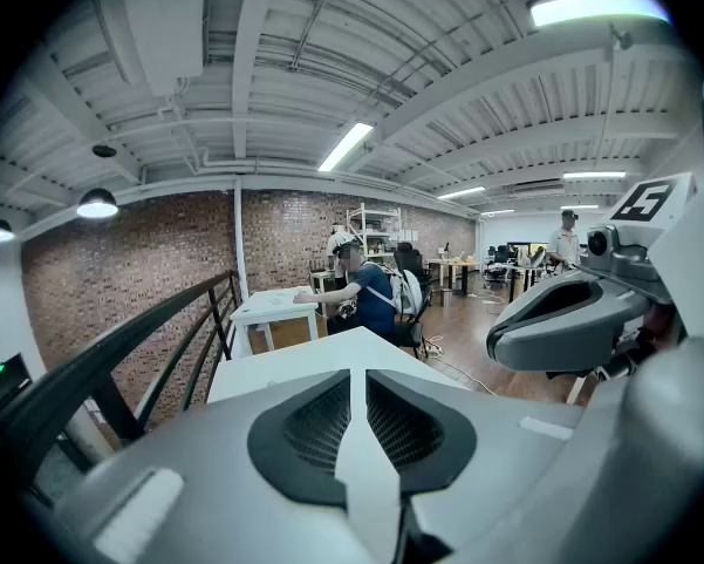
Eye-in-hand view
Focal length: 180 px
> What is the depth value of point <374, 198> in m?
In camera coordinates, point <374, 198> has a depth of 4.05 m.
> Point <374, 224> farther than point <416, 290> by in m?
Compared with point <416, 290>, point <374, 224> is farther from the lens by 2.39 m.
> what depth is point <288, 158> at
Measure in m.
From the lens, point <288, 158> is about 2.91 m away.
